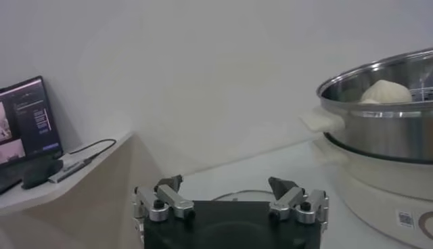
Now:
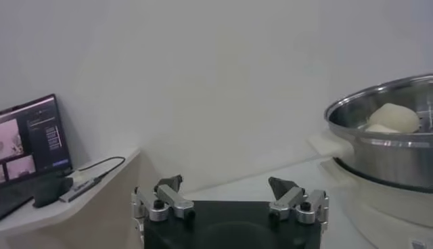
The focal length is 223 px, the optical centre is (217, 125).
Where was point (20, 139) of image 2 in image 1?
[8, 122]
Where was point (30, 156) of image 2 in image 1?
[19, 140]
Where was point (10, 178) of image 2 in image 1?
[0, 162]
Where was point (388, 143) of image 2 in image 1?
[380, 114]
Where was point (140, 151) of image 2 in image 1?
[132, 135]
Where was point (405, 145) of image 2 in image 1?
[396, 116]
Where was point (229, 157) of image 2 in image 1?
[222, 139]
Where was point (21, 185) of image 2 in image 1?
[11, 169]
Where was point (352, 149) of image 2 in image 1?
[343, 123]
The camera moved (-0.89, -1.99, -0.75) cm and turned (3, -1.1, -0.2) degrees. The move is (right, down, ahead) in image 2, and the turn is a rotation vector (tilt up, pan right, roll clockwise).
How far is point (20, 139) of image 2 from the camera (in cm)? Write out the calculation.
Match in image 1: (8, 122)
Lens distortion: small
Without the rotation = (8, 122) rotated by (-3, 1.1, 0.2) degrees = (16, 133)
Disparity in y = 133 − 139 = -6 px, too small to triangulate
Estimated depth ≈ 73.7 cm
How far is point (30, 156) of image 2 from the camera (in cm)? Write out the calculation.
Match in image 1: (19, 140)
Lens distortion: small
Without the rotation = (19, 140) rotated by (-3, 1.1, 0.2) degrees = (26, 151)
Disparity in y = 151 − 156 = -5 px, too small to triangulate
Estimated depth ≈ 73.1 cm
